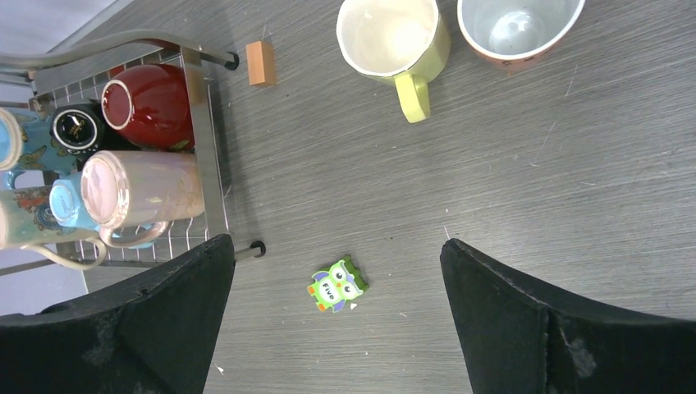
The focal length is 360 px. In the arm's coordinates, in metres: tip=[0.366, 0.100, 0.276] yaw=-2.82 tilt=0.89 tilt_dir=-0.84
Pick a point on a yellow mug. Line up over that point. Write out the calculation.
Yellow mug: pixel (395, 43)
Where the gripper would land: (446, 200)
Error right in the image ≈ -0.036 m
Error up in the image ≈ 0.148 m
Image right, in the arm's axes = (cos(yaw), sin(yaw)) = (cos(-2.82), sin(-2.82)) = (-0.949, -0.316)
Image up, in the arm's axes = (-sin(yaw), cos(yaw)) = (0.316, -0.949)
Move = error right × image right + error up × image up = -0.036 × (-0.949, -0.316) + 0.148 × (0.316, -0.949) = (0.081, -0.129) m
New position = tip + move = (0.366, 0.100) + (0.081, -0.129) = (0.447, -0.029) m
Length of the move = √(0.081² + (-0.129)²) = 0.152 m
Lined up already (within 0.02 m)? 0.152 ≥ 0.02, so no
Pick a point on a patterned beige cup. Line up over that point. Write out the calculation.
Patterned beige cup: pixel (141, 190)
Where the gripper would land: (446, 200)
Error right in the image ≈ -0.294 m
Error up in the image ≈ 0.012 m
Image right, in the arm's axes = (cos(yaw), sin(yaw)) = (cos(-2.82), sin(-2.82)) = (-0.949, -0.316)
Image up, in the arm's axes = (-sin(yaw), cos(yaw)) = (0.316, -0.949)
Move = error right × image right + error up × image up = -0.294 × (-0.949, -0.316) + 0.012 × (0.316, -0.949) = (0.283, 0.082) m
New position = tip + move = (0.366, 0.100) + (0.283, 0.082) = (0.649, 0.182) m
Length of the move = √(0.283² + 0.082²) = 0.295 m
Lined up already (within 0.02 m)? 0.295 ≥ 0.02, so no
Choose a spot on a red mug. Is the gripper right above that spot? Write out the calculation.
Red mug: pixel (146, 108)
Where the gripper would land: (446, 200)
Error right in the image ≈ -0.318 m
Error up in the image ≈ 0.104 m
Image right, in the arm's axes = (cos(yaw), sin(yaw)) = (cos(-2.82), sin(-2.82)) = (-0.949, -0.316)
Image up, in the arm's axes = (-sin(yaw), cos(yaw)) = (0.316, -0.949)
Move = error right × image right + error up × image up = -0.318 × (-0.949, -0.316) + 0.104 × (0.316, -0.949) = (0.335, 0.002) m
New position = tip + move = (0.366, 0.100) + (0.335, 0.002) = (0.701, 0.102) m
Length of the move = √(0.335² + 0.002²) = 0.335 m
Lined up (within 0.02 m)? 0.335 ≥ 0.02, so no
